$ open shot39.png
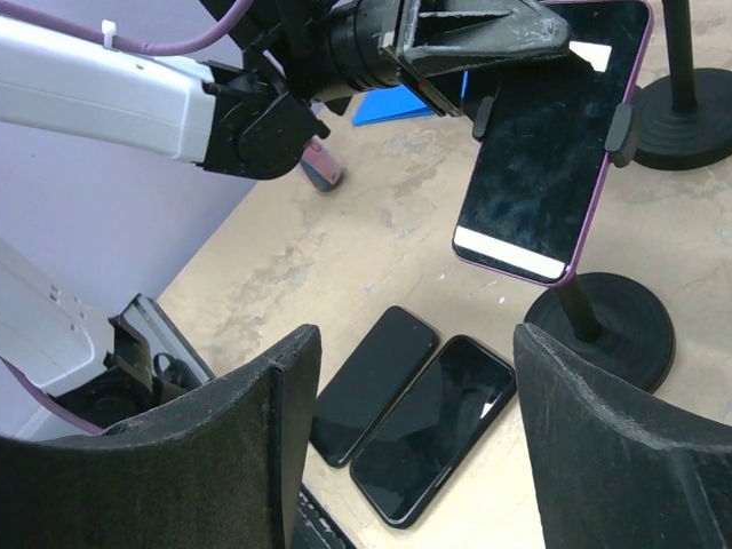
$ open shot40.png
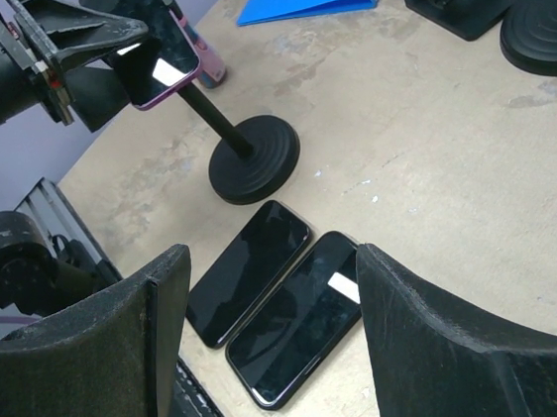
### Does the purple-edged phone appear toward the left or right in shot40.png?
left

